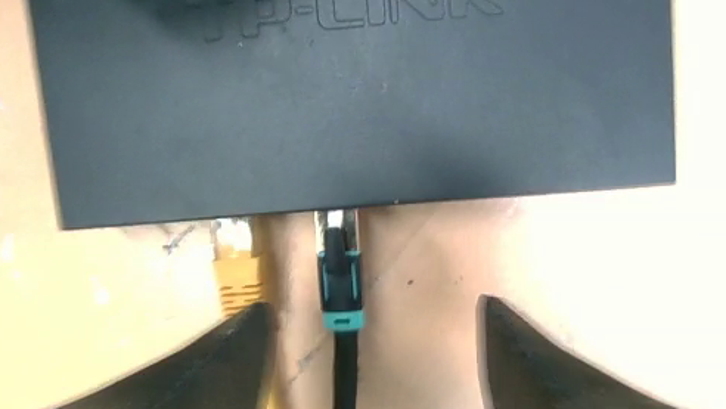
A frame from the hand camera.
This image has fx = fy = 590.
- Going sideways, which direction moves the gripper toward the yellow plug at (233, 269): right or left?
= left
- Direction in the image for moving the switch at (365, 43) to the yellow plug at (233, 269)? Answer up or down.
= down
- Would a person carrying the yellow plug at (233, 269) over to the switch at (365, 43) have to move it toward the right or the left side of the photo?
= right
- Is it true that advancing the gripper 0.029 meters would make its fingertips undershoot the switch at (365, 43)? Answer yes or no.
= yes
